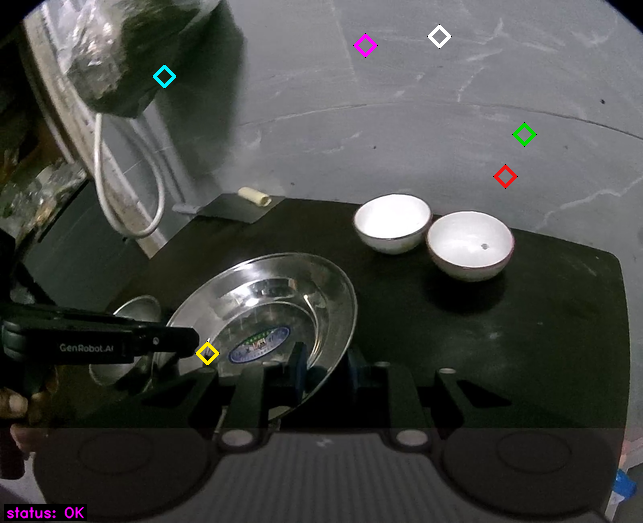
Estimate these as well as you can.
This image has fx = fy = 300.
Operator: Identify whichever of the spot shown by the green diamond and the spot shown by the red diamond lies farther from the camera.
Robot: The spot shown by the red diamond
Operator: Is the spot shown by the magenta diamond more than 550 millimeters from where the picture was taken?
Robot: No
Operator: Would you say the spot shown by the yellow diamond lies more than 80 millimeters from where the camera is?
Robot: Yes
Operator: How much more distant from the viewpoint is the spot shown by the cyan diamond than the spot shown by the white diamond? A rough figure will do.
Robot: 126 millimeters
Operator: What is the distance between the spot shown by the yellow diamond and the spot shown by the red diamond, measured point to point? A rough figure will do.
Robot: 332 millimeters
